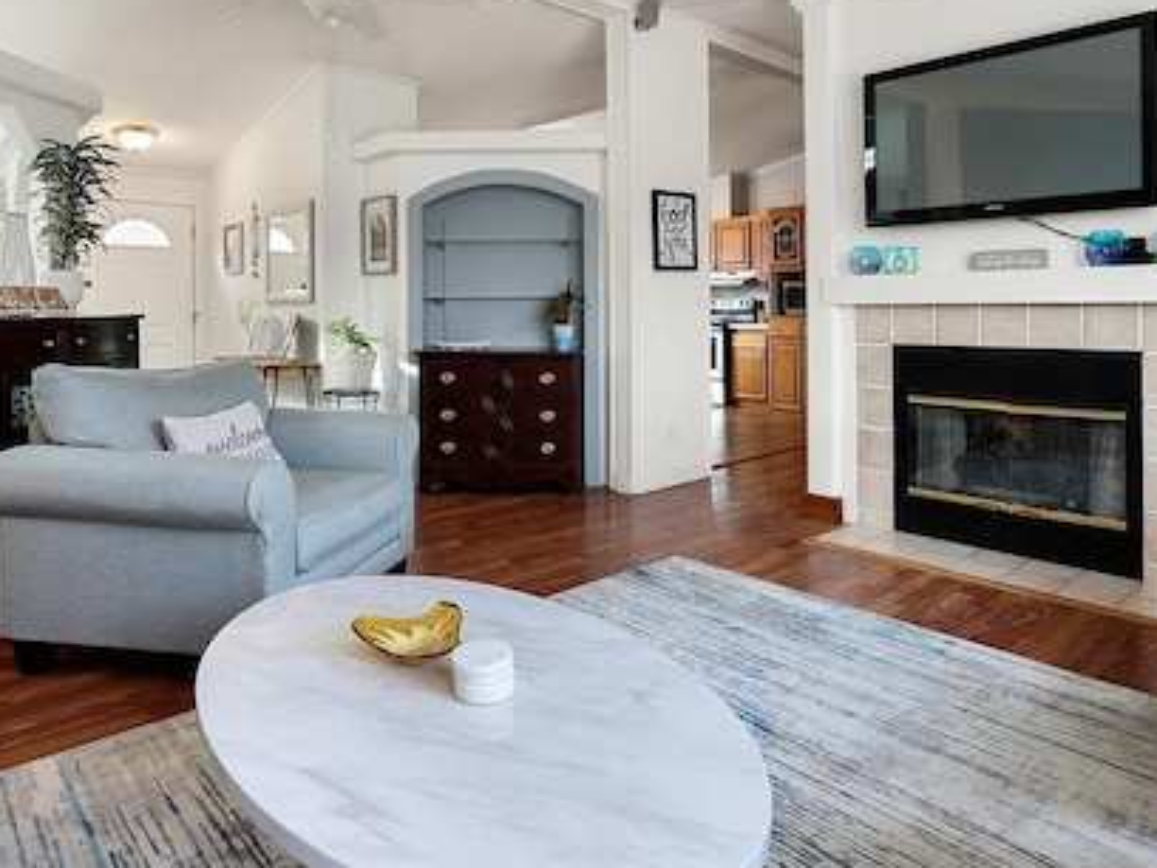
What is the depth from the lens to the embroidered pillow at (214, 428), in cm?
262.9
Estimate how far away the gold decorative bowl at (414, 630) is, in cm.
147.3
